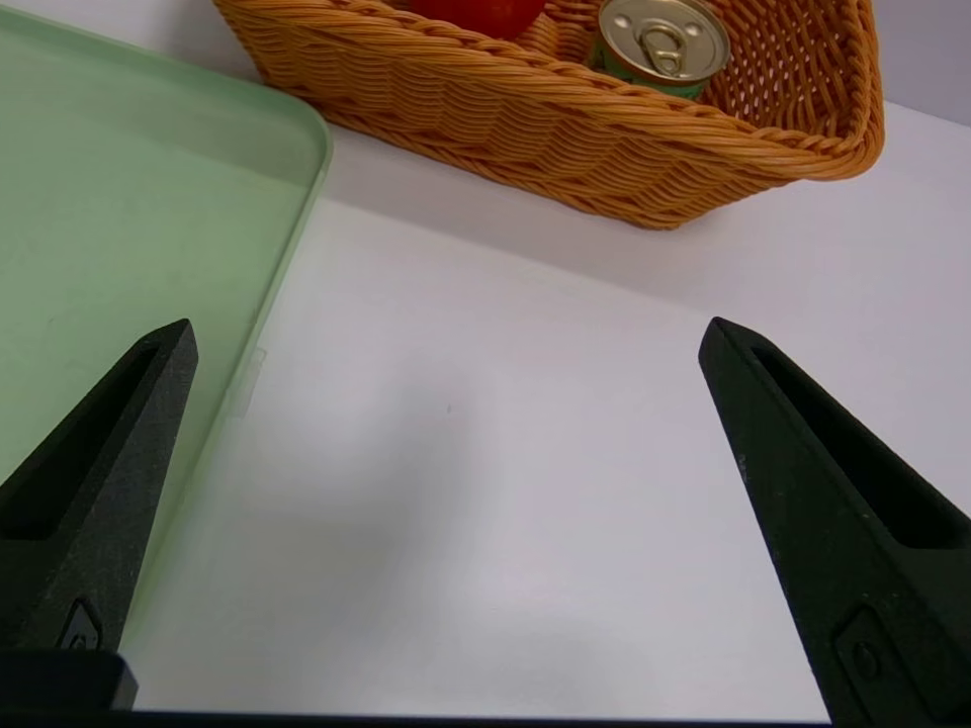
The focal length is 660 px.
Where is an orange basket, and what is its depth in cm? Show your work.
Position in the image: (647, 158)
Endpoints: (323, 114), (883, 114)
Apparent size = 883 − 323 = 560 px
Physical size ≈ 23.8 cm
Depth = focal length × physical size / apparent size = 660 × 23.8 / 560 = 28.1 cm
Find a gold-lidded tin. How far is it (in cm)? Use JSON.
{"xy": [660, 47], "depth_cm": 32.0}
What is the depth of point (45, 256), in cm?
27.0
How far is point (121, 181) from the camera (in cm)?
29.3
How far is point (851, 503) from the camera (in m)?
0.075
